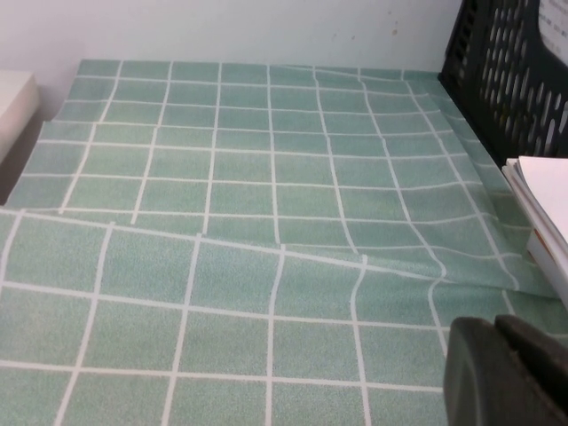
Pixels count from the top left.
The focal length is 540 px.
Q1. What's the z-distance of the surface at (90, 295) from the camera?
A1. Looks like 29 cm.

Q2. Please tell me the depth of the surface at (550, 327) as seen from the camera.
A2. Roughly 32 cm.

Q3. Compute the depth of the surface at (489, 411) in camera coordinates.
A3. Around 8 cm.

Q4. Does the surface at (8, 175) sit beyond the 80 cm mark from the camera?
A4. No.

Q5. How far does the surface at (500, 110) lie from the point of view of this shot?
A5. Maybe 47 cm.

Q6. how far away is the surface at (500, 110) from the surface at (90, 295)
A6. My estimate is 36 cm.

